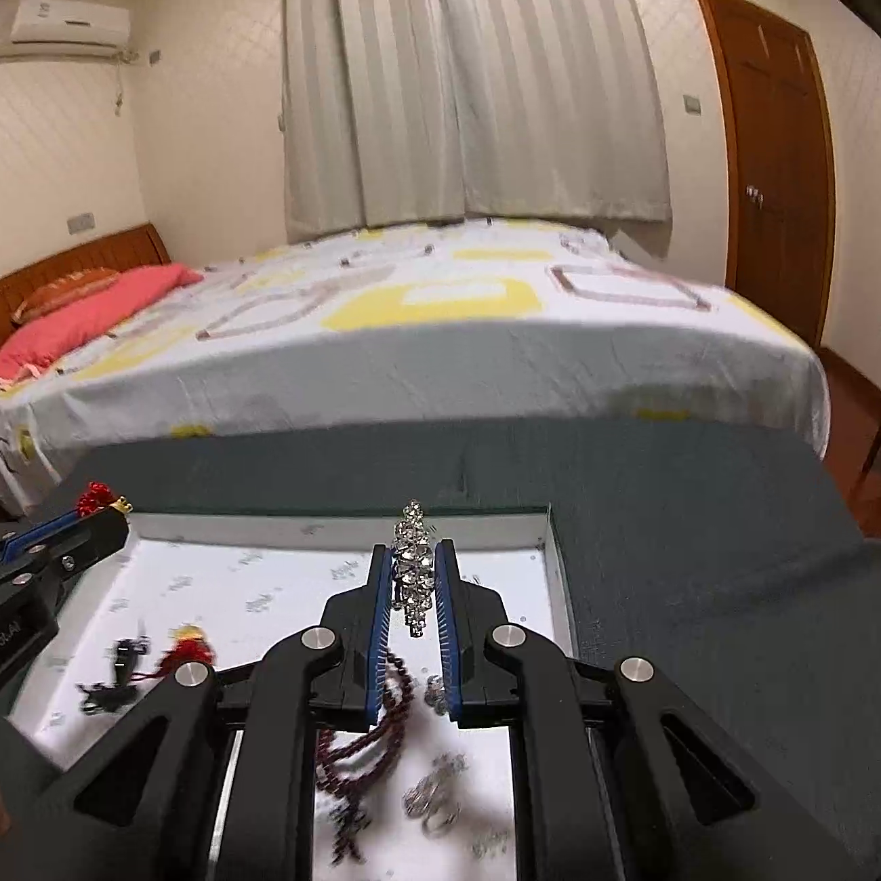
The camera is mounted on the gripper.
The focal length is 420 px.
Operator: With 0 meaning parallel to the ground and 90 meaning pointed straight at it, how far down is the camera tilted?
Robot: Roughly 30 degrees.
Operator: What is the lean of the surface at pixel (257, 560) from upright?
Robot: Roughly 82 degrees.
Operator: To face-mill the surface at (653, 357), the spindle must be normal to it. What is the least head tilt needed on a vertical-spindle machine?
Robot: Roughly 79 degrees.
